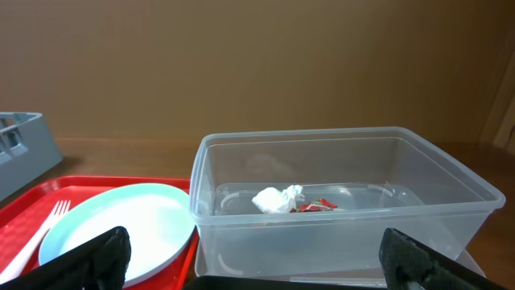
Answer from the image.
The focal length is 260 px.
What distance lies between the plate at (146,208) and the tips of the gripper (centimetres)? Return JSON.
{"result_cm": 33.9}

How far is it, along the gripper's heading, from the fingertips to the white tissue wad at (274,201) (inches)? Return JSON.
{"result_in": 8.8}

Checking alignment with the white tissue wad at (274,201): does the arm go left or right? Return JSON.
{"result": "right"}

